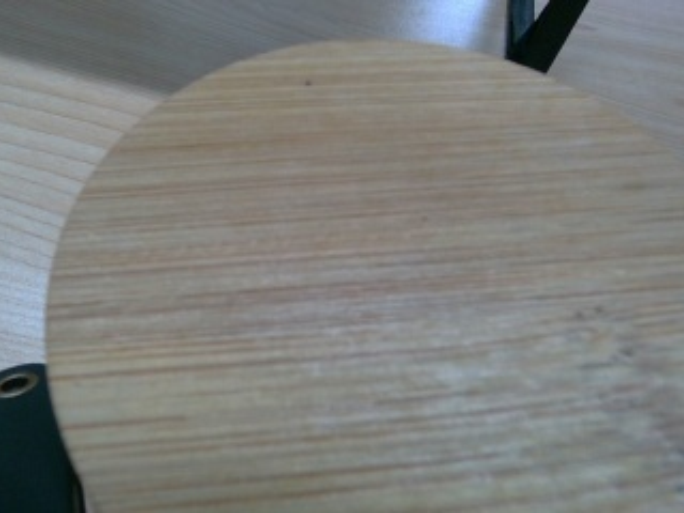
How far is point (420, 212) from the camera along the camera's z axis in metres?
0.067

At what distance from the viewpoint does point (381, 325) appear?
5.8 cm

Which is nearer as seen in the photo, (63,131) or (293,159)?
(293,159)

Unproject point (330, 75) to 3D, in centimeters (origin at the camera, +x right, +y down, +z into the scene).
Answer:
(-0.2, -3.0, 7.7)

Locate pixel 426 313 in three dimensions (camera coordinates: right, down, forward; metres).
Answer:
(0.010, 0.007, 0.060)

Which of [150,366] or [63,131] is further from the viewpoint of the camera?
[63,131]

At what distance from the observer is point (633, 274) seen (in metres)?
0.066

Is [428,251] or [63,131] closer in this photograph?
[428,251]

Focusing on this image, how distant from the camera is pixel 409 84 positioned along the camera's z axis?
0.078 meters

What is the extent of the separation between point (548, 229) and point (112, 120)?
18.1cm

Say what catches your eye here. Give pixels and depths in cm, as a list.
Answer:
- round lid (402, 289): 6.1 cm

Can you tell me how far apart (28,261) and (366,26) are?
20.1cm

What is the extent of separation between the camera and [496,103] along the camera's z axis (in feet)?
0.257

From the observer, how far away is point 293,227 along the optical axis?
0.063m

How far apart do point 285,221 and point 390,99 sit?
0.094 feet

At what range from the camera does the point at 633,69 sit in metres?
0.260

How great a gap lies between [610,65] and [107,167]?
0.276 metres

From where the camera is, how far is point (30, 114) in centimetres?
18.3
